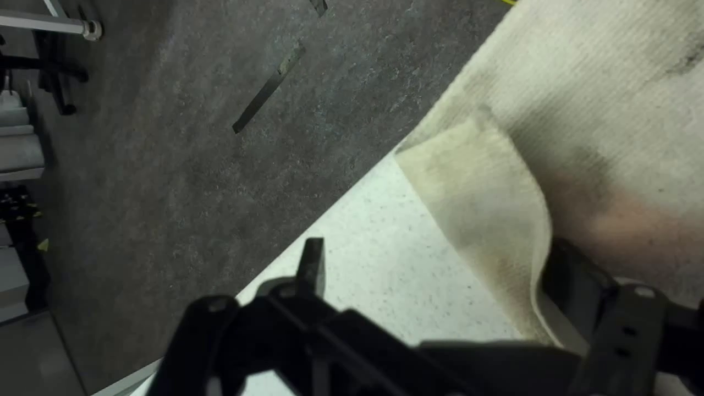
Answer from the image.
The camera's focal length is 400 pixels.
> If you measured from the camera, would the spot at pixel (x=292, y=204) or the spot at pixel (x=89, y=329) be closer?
the spot at pixel (x=292, y=204)
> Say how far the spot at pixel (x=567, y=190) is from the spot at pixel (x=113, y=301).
3.19 m
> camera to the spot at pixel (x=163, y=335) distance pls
2.38 m
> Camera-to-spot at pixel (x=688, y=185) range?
0.14 m
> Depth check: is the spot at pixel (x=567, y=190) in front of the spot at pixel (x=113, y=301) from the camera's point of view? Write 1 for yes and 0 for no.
1
